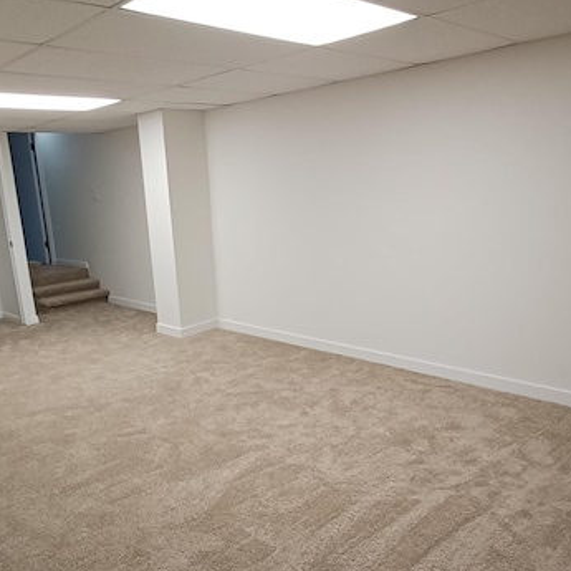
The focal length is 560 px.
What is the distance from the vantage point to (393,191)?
14.2 ft

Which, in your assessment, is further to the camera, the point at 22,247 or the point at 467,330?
the point at 22,247

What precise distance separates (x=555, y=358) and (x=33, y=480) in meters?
3.26

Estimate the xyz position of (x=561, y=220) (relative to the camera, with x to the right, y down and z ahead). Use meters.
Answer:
(1.63, -0.36, 3.58)

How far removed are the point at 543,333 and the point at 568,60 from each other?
62.2 inches

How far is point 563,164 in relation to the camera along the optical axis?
355cm

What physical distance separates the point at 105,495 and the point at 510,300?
111 inches

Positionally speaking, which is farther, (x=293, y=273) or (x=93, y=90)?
(x=293, y=273)

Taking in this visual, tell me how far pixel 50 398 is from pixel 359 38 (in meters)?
3.22

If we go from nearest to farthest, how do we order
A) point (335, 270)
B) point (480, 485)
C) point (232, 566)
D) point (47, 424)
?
point (232, 566), point (480, 485), point (47, 424), point (335, 270)

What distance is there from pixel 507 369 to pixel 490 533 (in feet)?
5.69

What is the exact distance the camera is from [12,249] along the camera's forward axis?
6.38 meters

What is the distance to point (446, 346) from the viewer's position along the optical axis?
4.24 m

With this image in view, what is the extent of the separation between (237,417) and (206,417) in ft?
0.71

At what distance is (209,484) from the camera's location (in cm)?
285

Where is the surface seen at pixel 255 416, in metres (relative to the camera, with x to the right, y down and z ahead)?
(-0.21, 0.89, 3.70)

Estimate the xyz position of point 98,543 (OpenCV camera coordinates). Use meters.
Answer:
(-0.85, 1.17, 2.36)

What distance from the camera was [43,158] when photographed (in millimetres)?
8135

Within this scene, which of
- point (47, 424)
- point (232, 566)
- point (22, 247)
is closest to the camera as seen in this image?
point (232, 566)

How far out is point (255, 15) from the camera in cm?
251

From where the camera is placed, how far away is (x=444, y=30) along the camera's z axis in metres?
3.04

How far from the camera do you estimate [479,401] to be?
12.6 ft

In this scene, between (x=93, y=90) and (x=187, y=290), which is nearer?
(x=93, y=90)
